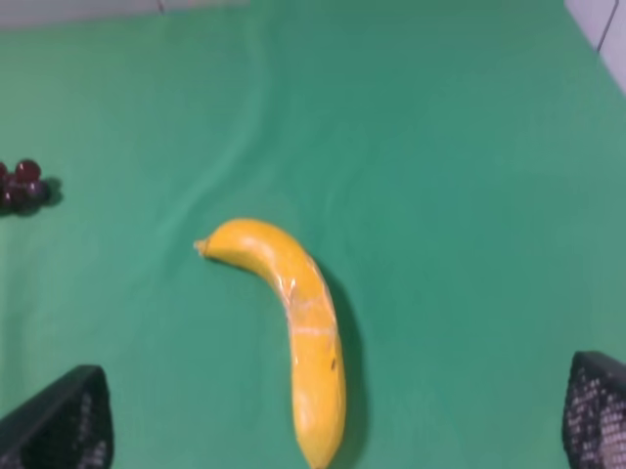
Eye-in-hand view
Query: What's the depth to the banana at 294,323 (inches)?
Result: 14.5 inches
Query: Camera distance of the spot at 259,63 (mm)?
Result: 581 millimeters
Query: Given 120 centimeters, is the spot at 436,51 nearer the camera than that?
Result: yes
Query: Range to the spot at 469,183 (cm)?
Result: 47.1 centimeters
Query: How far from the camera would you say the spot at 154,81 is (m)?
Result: 0.569 meters
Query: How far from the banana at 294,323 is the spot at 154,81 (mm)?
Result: 319 millimeters
